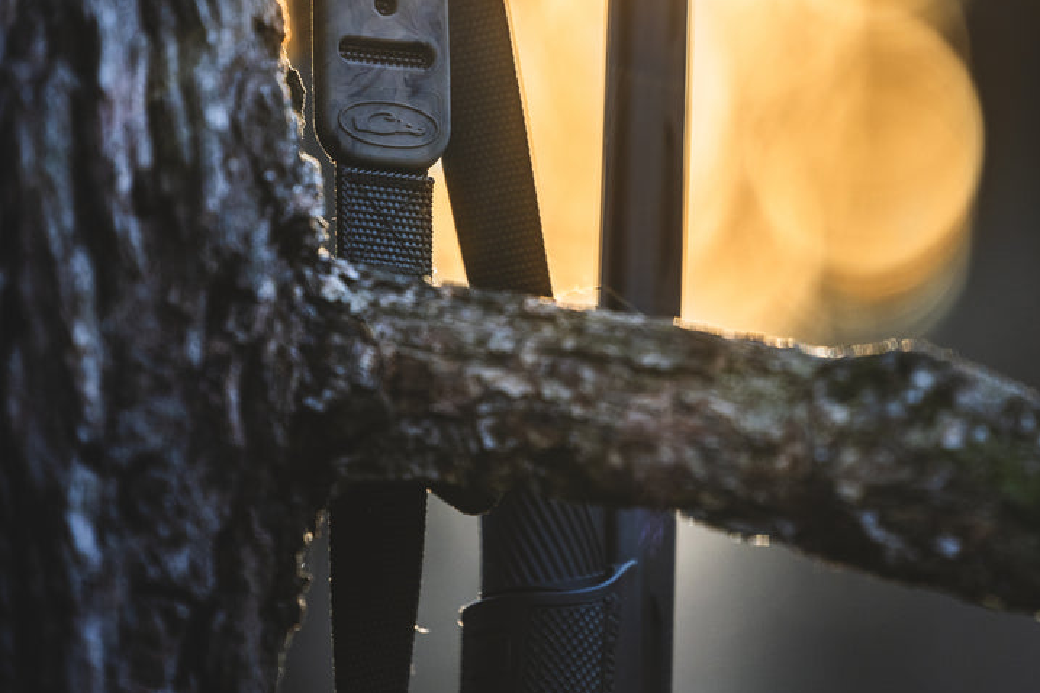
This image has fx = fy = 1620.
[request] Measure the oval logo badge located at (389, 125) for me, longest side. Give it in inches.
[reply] About 1.1 in
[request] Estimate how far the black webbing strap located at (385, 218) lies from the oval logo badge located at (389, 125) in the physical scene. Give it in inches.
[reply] About 1.0 in
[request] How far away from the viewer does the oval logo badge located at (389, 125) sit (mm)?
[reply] About 434 mm
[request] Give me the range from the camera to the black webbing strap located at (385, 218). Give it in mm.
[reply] About 435 mm
